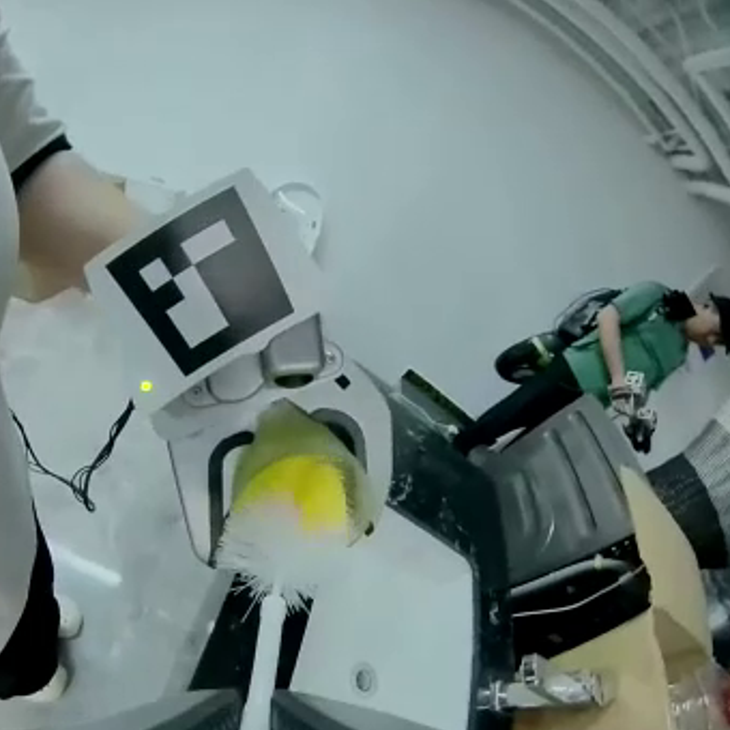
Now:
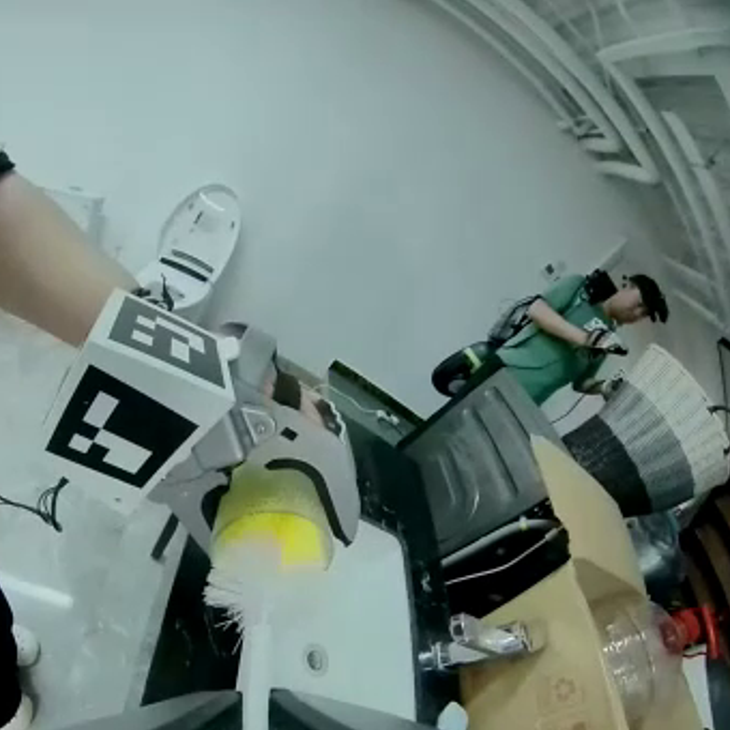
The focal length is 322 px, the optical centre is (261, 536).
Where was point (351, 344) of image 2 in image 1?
[426, 355]
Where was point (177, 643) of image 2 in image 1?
[228, 643]
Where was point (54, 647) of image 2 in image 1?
[96, 621]
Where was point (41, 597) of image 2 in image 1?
[90, 572]
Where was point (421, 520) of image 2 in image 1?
[494, 544]
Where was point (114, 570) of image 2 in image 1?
[166, 557]
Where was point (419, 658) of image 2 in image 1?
[477, 694]
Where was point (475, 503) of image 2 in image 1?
[550, 533]
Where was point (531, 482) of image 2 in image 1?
[612, 517]
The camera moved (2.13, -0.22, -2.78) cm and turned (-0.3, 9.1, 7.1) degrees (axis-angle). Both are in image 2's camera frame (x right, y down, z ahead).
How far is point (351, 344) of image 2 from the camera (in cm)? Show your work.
Match in image 1: (426, 355)
Lens distortion: too large to triangulate
Depth ≈ 201.7 cm
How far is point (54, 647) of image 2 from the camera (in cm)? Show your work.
Match in image 1: (96, 621)
Lens distortion: too large to triangulate
Depth ≈ 93.6 cm
